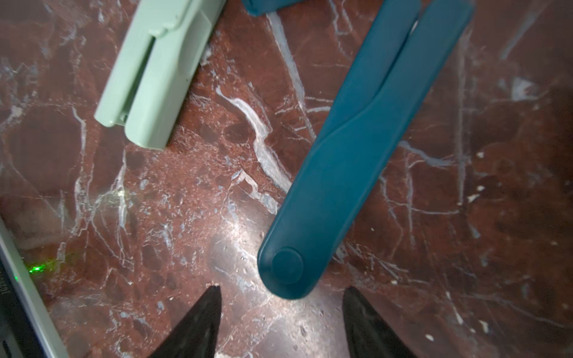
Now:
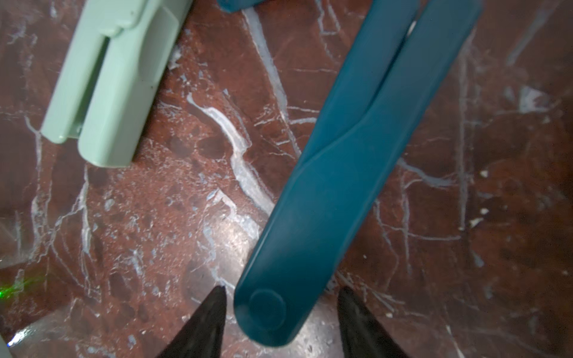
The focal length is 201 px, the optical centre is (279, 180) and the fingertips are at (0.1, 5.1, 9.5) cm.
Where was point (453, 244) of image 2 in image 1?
[452, 217]
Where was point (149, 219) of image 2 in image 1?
[179, 197]
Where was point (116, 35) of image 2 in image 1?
[161, 35]
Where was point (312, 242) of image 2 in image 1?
[325, 209]
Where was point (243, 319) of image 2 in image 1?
[266, 276]
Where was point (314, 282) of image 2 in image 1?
[328, 242]
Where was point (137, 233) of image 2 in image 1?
[168, 210]
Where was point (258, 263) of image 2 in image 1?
[279, 227]
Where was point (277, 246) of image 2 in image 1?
[296, 213]
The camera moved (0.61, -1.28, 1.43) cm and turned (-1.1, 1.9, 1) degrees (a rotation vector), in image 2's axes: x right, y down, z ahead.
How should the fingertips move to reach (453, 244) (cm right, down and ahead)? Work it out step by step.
Same point in image 1: (452, 217)
Lens distortion: small
Without the rotation = (452, 217) rotated by (1.1, -1.9, -1) degrees = (441, 209)
Parallax in y = 209 - 244 = -35 px
Pixels from centre = 209 - 180 = 29 px
Depth = (focal length * move down - pixels from centre * move ahead) / parallax = (201 * (-1.28) - 29 * 1.43) / (-35) = (-257.28 - 41.47) / (-35) = -298.75 / (-35) = 8.5 cm
Right of the camera ≈ 7.4 cm
Down from the camera ≈ 2.5 cm
Offset = (right, down, depth) - fingertips = (7.4, 2.5, 8.5) - (0.1, 5.1, 9.5) = (7.3, -2.6, -1.0) cm
Would closing now pinch that exact spot? no
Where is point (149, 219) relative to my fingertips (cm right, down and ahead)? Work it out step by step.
Same point in image 1: (179, 197)
Lens distortion: small
Without the rotation = (179, 197) rotated by (1.1, -1.9, -1) degrees = (171, 195)
Parallax in y = 195 - 219 = -24 px
Pixels from centre = 195 - 180 = 15 px
Depth = (focal length * move down - pixels from centre * move ahead) / parallax = (201 * (-1.28) - 15 * 1.43) / (-24) = (-257.28 - 21.45) / (-24) = -278.73 / (-24) = 11.6 cm
Right of the camera ≈ -7.5 cm
Down from the camera ≈ 2.1 cm
Offset = (right, down, depth) - fingertips = (-7.5, 2.1, 11.6) - (0.1, 5.1, 9.5) = (-7.6, -3.0, 2.1) cm
Would closing now pinch that exact spot? no
